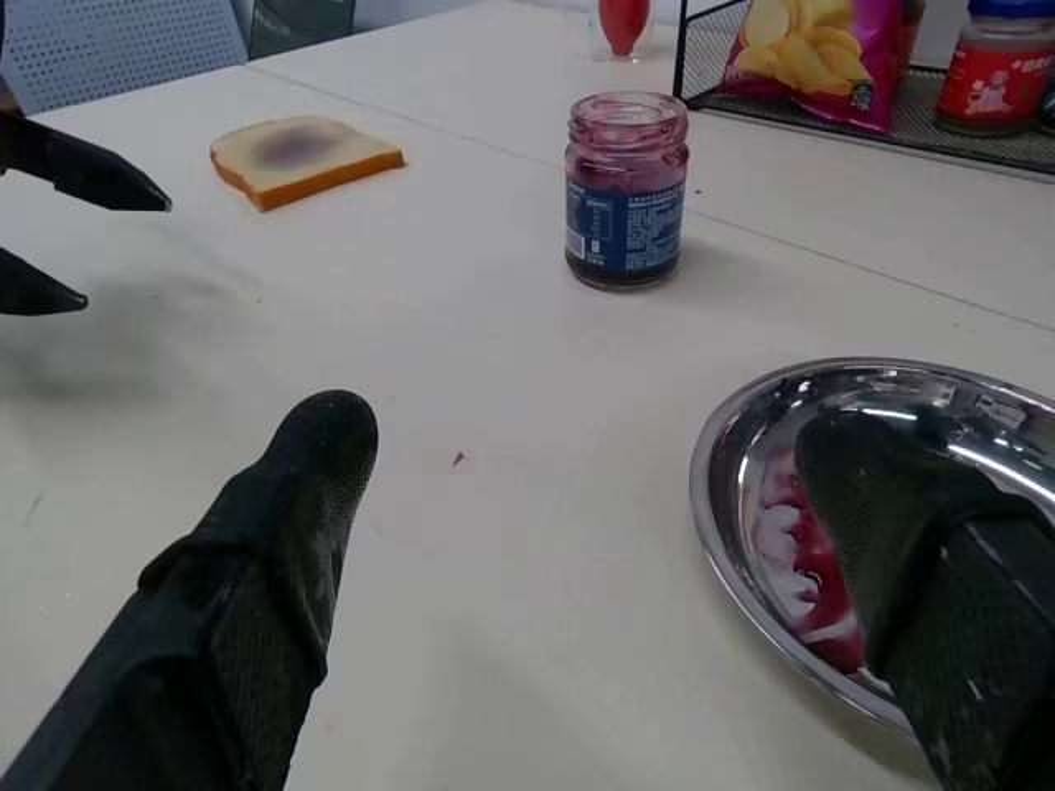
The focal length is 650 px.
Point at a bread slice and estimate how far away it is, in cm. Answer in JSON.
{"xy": [284, 160], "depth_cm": 44.8}
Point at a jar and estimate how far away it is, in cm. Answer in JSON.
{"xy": [628, 152], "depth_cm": 27.5}
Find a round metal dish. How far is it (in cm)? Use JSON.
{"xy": [998, 427], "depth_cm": 21.3}
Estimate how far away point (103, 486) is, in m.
0.23
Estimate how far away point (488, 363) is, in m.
0.28
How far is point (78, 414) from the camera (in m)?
0.27
